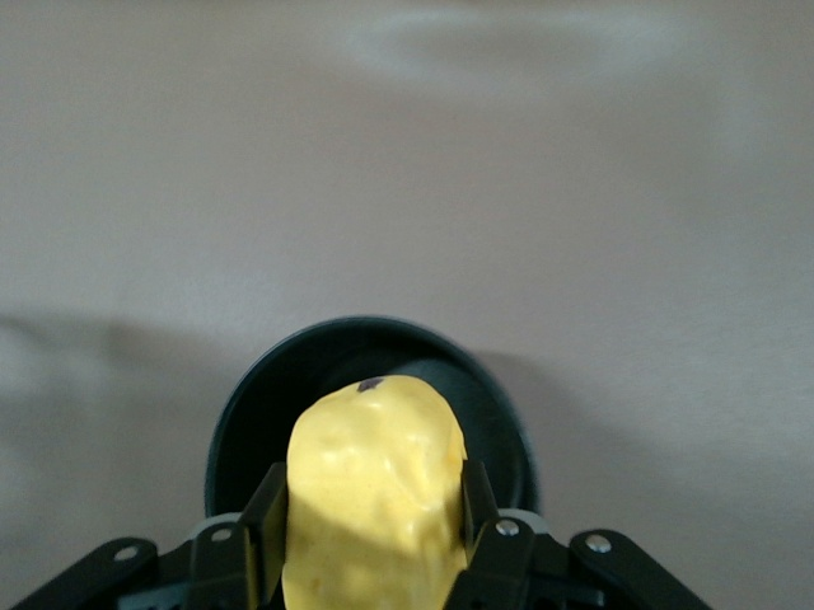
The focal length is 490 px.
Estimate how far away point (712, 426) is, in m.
0.277
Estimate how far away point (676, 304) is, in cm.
29.2
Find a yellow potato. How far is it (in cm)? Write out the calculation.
Position in the image: (377, 451)
Opposite edges: (289, 493), (461, 493)
Size in the image = 461 − 289 = 172 px
True size ≈ 4.8 cm
Distance from the camera = focal length × true size / size in the image = 490 × 4.8 / 172 = 13.7 cm
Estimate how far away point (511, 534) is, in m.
0.112
